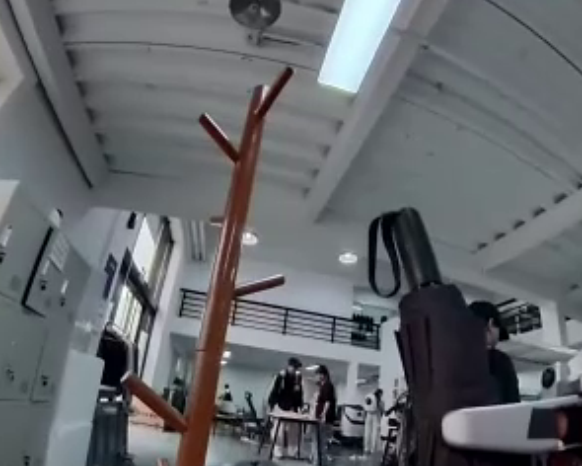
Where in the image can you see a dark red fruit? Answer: I can't answer that: there isn't a dark red fruit in the photo.
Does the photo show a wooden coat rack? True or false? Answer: True
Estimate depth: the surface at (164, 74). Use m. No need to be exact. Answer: 1.7 m
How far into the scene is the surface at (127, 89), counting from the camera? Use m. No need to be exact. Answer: 1.8 m
